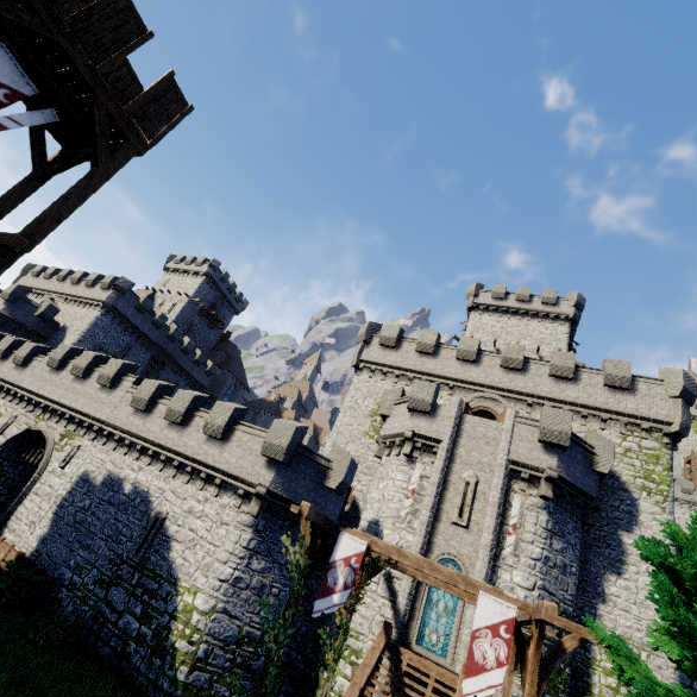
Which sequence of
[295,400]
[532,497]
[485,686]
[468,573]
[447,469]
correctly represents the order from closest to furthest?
[485,686] < [468,573] < [532,497] < [447,469] < [295,400]

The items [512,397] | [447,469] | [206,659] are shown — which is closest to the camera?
[206,659]

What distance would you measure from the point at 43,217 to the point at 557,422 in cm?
2187

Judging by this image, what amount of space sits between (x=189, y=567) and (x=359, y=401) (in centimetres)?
1495

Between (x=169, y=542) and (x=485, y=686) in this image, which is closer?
(x=485, y=686)

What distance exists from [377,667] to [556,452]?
12.5 metres

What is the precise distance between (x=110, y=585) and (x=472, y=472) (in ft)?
60.2

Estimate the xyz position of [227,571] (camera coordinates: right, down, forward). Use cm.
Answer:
(-533, 979, 1686)

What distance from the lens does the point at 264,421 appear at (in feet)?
225

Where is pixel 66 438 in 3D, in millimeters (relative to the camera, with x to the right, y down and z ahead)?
(-17772, 5617, 23660)

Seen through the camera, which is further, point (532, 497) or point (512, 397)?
point (512, 397)

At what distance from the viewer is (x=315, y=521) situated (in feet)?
34.8

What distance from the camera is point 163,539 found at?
18.3m

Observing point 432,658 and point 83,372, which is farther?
point 83,372

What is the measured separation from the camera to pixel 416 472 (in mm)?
20812

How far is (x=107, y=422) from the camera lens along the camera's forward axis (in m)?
22.8

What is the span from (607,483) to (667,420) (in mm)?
5169

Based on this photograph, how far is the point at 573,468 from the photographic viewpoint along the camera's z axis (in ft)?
64.7

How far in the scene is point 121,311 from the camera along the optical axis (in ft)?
141

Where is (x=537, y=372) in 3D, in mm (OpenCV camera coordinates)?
(12558, 1592, 25742)

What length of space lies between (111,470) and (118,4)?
21.2 m

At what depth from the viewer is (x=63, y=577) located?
60.8 ft

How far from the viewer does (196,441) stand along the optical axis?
67.0 ft
